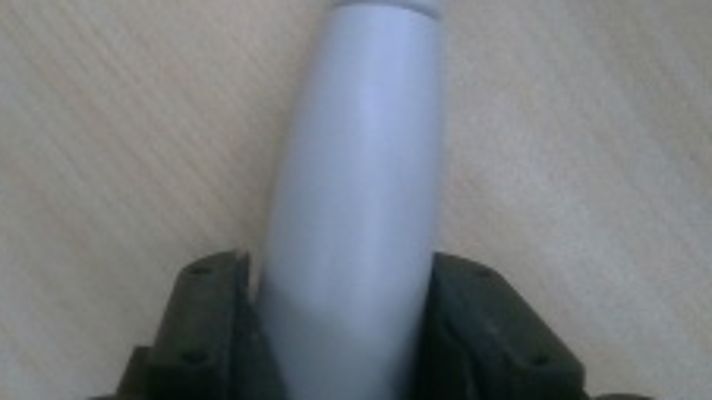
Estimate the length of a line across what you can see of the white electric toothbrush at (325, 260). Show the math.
True span ≈ 2.0 cm
Edges: (266, 252), (425, 274)
Apparent span = √((425 - 266)² + (274 - 252)²) = 161 px
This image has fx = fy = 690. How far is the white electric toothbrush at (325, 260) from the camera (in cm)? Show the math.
Distance from the camera = focal length × true span / apparent span = 690 × 2.0 / 161 = 8.6 cm
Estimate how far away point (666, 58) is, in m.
0.113
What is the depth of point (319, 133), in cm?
8.4
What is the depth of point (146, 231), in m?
0.117
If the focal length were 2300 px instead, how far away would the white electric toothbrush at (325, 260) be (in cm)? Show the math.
Distance from the camera = focal length × true span / apparent span = 2300 × 2.0 / 161 = 28.6 cm
